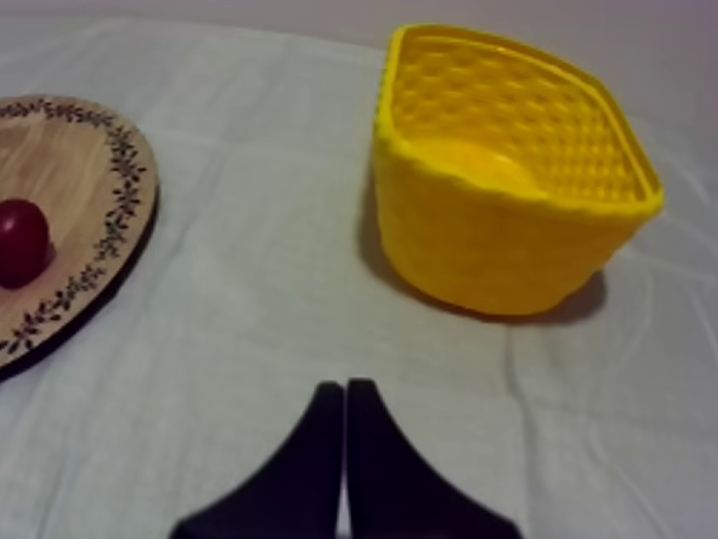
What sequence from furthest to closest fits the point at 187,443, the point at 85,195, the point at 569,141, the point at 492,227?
the point at 569,141, the point at 85,195, the point at 492,227, the point at 187,443

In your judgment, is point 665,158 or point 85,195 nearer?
point 85,195

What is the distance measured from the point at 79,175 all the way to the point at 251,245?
15.1 centimetres

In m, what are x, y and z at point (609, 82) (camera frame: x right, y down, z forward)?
(0.311, -0.234, 0.616)

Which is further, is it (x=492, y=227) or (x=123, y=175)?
(x=123, y=175)

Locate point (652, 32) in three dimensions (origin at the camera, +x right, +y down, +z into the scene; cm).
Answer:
(35.7, -29.0, 56.6)

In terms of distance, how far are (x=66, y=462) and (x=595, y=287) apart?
372 mm

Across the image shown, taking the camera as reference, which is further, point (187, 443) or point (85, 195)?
point (85, 195)

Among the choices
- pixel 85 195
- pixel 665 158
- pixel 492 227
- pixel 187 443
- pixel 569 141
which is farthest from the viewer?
pixel 665 158

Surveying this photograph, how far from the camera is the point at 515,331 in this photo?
1.157 feet

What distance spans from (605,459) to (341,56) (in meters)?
0.486

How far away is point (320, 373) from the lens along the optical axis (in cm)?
30.7

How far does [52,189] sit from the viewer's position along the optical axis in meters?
0.371

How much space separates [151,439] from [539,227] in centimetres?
22.9

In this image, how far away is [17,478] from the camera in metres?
0.226

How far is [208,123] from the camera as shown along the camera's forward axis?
461mm

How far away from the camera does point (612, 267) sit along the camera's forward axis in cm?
41.8

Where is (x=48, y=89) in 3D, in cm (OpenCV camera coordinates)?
(-31.2, -18.0, 47.4)

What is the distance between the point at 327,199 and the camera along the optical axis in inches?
16.29

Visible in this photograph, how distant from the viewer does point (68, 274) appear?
1.019 ft

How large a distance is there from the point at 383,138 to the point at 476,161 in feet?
0.649

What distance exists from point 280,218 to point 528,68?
0.798ft

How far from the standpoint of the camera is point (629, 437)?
1.000 feet
